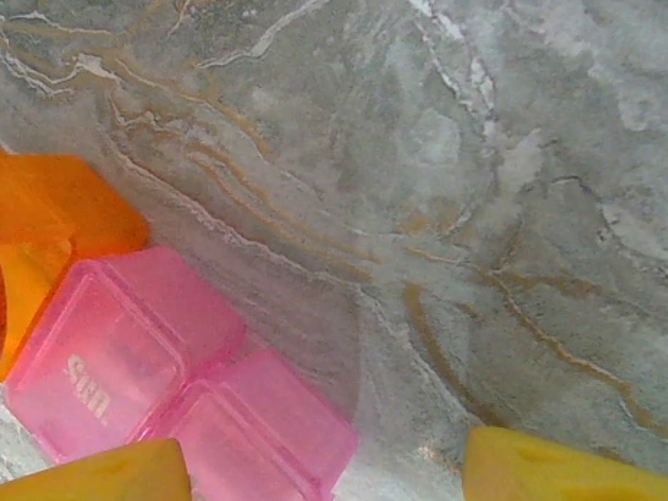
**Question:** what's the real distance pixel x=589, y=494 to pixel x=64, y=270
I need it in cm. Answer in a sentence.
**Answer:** The straight-line distance between pixel x=589, y=494 and pixel x=64, y=270 is 8.6 cm.

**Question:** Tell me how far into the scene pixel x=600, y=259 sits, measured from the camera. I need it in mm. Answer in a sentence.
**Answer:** The estimated depth of pixel x=600, y=259 from the camera is 86 mm.

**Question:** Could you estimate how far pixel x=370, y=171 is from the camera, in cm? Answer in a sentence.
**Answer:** The camera sees pixel x=370, y=171 at a depth of 9.7 cm.

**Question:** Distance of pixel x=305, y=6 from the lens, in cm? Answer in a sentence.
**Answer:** From the viewpoint of this photo, pixel x=305, y=6 is 9.6 cm away.

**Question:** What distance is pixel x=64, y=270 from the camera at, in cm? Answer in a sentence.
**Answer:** Seen from the camera, pixel x=64, y=270 lies at a depth of 9.5 cm.

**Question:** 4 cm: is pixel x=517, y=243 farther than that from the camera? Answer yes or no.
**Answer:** yes

